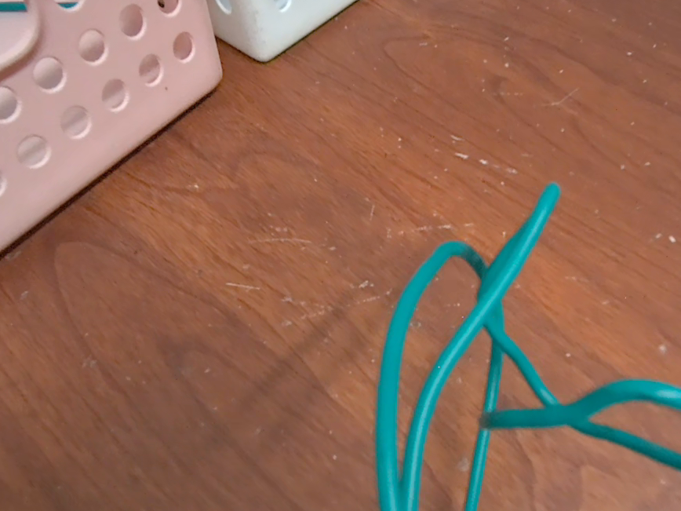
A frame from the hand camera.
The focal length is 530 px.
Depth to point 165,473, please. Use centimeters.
13.7
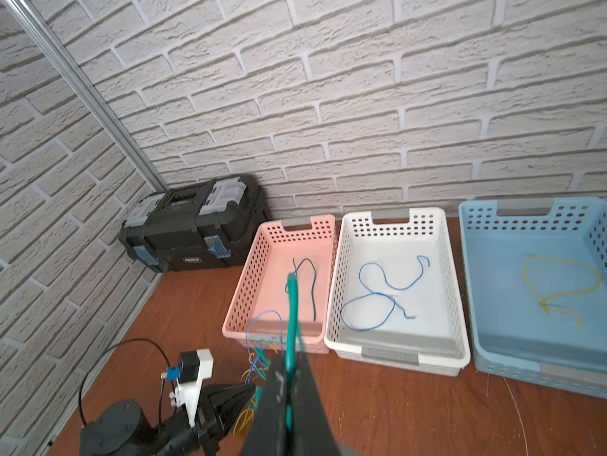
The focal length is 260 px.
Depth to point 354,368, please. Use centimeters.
47.0
